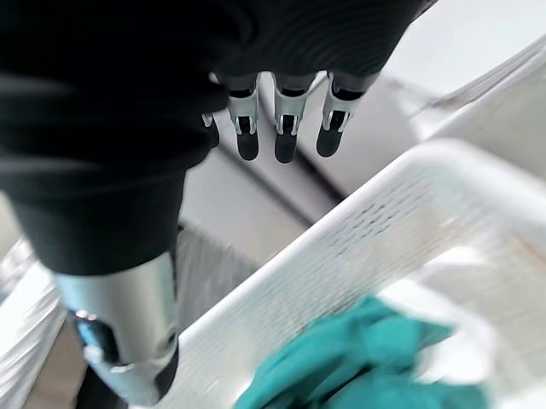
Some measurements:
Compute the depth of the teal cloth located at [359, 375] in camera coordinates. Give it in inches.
About 10.0 inches.
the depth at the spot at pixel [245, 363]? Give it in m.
Somewhere near 0.312 meters.
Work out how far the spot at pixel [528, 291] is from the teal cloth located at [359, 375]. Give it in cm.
Roughly 16.7 centimeters.
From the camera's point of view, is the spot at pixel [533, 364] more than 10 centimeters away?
Yes
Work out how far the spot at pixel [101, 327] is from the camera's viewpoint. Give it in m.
I'd say 0.064 meters.
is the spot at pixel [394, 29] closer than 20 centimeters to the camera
Yes
